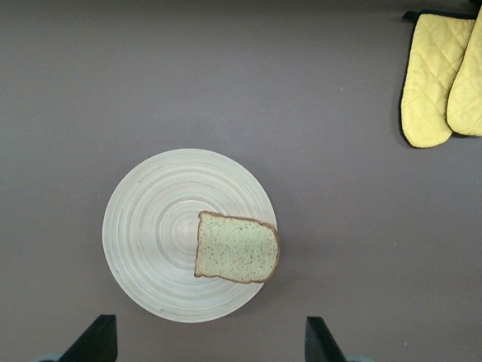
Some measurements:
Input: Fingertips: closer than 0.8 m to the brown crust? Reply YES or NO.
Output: YES
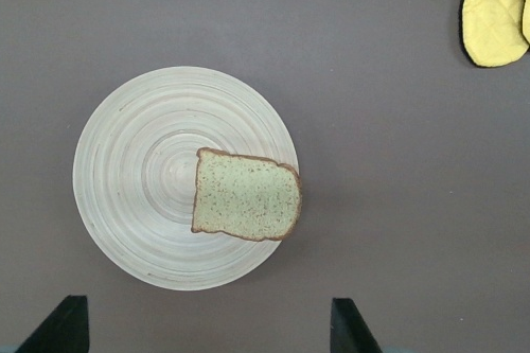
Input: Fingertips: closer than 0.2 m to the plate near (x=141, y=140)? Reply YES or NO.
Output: NO
